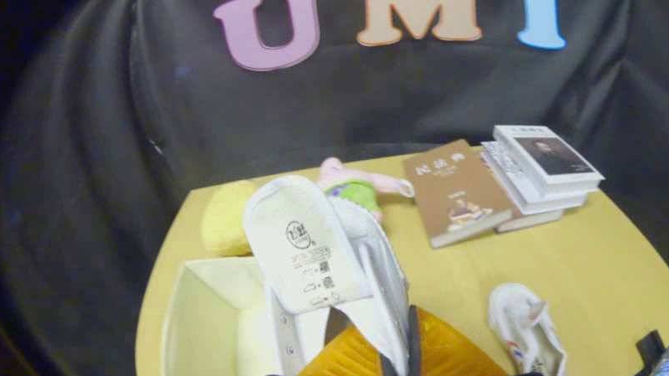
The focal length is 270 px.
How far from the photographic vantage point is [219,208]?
53.7 centimetres

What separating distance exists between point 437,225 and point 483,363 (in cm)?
41.4

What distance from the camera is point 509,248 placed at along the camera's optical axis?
425 mm

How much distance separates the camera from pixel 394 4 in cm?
57.2

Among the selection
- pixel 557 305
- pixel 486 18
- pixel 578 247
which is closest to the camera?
pixel 557 305

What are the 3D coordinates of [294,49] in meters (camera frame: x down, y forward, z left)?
(-0.442, 0.683, 0.139)

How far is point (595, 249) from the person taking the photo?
1.160ft

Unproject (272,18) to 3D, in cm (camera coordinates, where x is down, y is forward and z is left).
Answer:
(-53.2, 61.2, 21.4)

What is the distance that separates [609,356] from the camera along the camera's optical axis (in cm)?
17.3

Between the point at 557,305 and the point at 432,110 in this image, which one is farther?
the point at 432,110

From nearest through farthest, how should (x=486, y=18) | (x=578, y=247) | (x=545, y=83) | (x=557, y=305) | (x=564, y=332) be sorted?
1. (x=564, y=332)
2. (x=557, y=305)
3. (x=578, y=247)
4. (x=486, y=18)
5. (x=545, y=83)

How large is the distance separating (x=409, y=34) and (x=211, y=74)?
0.590m

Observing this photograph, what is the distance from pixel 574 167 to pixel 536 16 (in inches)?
22.94

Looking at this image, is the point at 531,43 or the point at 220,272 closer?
the point at 220,272

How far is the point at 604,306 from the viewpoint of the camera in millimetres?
251

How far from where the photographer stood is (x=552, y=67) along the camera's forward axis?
60.2cm

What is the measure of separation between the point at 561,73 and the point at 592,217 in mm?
587

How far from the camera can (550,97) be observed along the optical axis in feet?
2.199

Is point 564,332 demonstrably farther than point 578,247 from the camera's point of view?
No

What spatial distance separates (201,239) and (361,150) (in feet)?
1.921

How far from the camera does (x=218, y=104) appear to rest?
0.791m

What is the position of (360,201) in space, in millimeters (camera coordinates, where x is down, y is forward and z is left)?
(26, 476, -44)

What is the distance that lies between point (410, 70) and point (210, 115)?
64.0 cm
